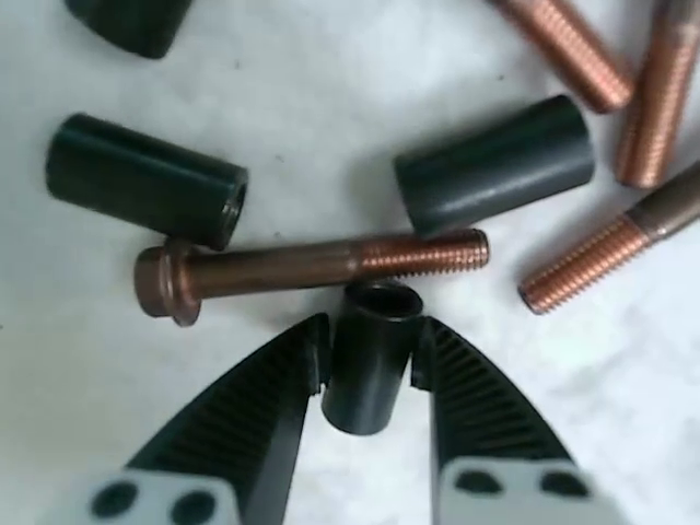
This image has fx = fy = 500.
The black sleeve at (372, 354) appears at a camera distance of 11.5 cm.
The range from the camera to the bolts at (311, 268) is 11.5 cm.
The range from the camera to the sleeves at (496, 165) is 9.9 cm.
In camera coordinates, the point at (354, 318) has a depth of 11.4 cm.
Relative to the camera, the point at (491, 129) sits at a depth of 10.1 cm.
